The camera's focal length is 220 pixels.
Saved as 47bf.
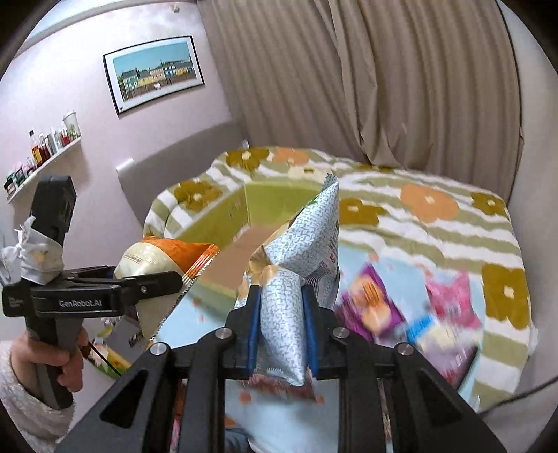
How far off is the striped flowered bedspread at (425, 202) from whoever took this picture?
Approx. 0.784m.
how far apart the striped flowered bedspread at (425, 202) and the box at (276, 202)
Approx. 0.704m.
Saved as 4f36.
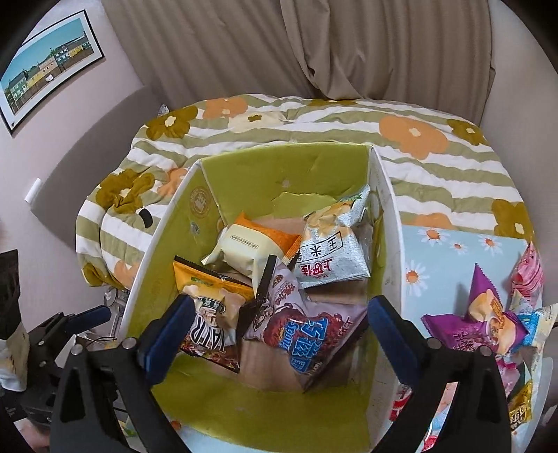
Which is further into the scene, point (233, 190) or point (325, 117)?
Point (325, 117).
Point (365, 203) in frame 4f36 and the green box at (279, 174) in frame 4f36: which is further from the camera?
The green box at (279, 174) in frame 4f36.
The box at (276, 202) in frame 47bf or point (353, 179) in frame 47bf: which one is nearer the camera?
The box at (276, 202) in frame 47bf.
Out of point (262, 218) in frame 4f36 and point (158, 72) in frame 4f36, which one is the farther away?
Point (158, 72) in frame 4f36.
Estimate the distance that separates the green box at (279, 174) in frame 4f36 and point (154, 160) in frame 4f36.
Approx. 0.830m.
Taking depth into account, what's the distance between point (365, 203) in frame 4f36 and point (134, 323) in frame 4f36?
Approx. 0.303m.
